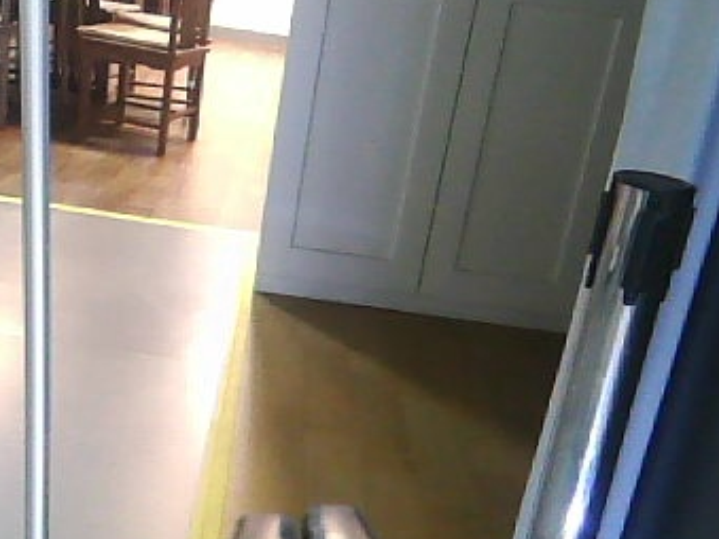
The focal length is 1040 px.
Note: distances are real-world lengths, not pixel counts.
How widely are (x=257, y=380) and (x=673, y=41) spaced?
1.562m

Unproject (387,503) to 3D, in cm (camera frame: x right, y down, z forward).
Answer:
(5.4, 45.9, 203.8)

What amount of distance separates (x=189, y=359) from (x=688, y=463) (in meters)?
1.578

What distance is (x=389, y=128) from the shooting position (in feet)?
9.449

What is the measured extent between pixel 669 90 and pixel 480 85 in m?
1.830

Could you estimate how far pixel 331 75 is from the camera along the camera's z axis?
9.268 feet

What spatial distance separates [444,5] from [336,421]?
1142mm

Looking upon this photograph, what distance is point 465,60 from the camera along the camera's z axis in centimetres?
281.4

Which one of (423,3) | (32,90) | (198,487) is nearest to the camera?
(32,90)

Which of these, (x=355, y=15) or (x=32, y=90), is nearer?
(x=32, y=90)

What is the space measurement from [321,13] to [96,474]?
1.398 meters

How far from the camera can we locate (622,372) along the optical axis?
3.310ft

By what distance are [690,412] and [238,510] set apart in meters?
1.046

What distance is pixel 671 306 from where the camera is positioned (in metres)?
1.048

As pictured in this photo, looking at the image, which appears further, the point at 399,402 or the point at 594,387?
the point at 399,402

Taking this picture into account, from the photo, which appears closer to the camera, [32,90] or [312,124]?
[32,90]

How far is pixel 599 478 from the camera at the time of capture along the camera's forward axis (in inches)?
40.21

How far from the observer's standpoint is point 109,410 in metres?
2.173

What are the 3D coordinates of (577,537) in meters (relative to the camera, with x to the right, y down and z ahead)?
(0.213, 0.263, 1.031)

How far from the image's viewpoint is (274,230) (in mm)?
2993

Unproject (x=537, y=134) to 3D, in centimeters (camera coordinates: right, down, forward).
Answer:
(48.0, -36.3, 289.9)

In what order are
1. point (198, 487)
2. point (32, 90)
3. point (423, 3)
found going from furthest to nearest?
point (423, 3) → point (198, 487) → point (32, 90)

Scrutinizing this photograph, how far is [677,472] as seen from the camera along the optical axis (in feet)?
3.631
